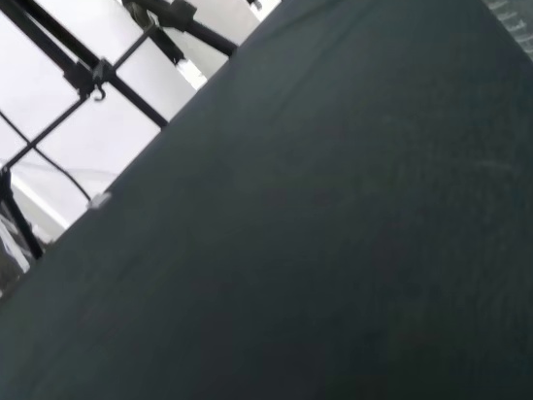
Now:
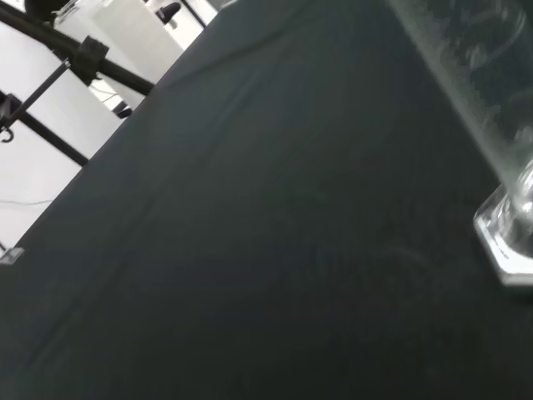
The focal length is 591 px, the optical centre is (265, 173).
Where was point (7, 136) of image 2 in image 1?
[99, 95]
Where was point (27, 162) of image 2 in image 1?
[116, 135]
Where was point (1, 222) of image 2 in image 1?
[90, 190]
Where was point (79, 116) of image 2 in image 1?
[165, 93]
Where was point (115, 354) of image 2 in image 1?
[195, 277]
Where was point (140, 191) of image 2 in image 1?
[223, 137]
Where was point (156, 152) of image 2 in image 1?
[240, 102]
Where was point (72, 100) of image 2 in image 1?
[159, 77]
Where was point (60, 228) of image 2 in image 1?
[146, 174]
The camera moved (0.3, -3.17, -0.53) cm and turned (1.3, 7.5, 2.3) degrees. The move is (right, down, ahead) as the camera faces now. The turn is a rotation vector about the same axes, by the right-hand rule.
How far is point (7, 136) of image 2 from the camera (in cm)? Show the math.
Same point in image 1: (99, 95)
Lens distortion: small
Without the rotation = (99, 95) rotated by (-1.3, -7.5, -2.3) degrees = (9, 114)
Shift in y = 114 - 136 = -22 px
Pixels from centre = 114 - 173 = -59 px
Depth = (focal length * move down - pixels from centre * move ahead) / shift = (591 * (-3.17) - (-59) * (-0.53)) / (-22) = (-1873.47 - 31.27) / (-22) = -1904.74 / (-22) = 86.6 cm
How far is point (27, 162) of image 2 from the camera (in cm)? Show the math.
Same point in image 1: (116, 135)
Lens distortion: small
Without the rotation = (116, 135) rotated by (-1.3, -7.5, -2.3) degrees = (29, 155)
Shift in y = 155 - 162 = -7 px, too small to triangulate
Depth by eye ≈ 238.7 cm
